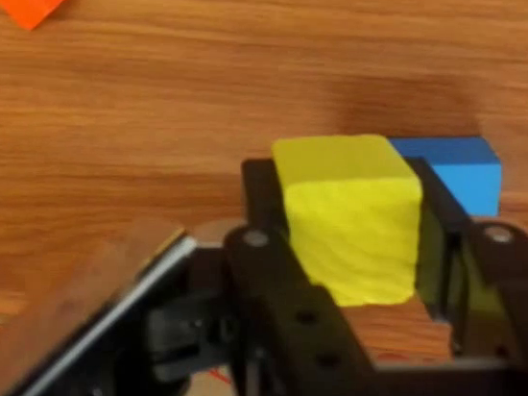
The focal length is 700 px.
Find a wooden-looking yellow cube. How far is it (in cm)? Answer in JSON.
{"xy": [348, 191], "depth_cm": 14.9}
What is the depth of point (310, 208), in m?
0.148
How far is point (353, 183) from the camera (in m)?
0.149
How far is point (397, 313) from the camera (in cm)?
35.9
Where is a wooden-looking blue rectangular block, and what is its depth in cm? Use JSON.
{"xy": [468, 169], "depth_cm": 28.8}
